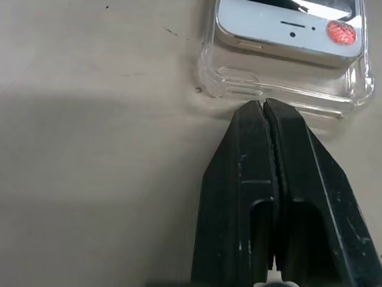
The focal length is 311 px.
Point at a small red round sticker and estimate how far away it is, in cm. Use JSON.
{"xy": [341, 31], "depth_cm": 11.4}
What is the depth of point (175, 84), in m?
0.103
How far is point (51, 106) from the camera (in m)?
0.094
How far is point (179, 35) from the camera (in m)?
0.111
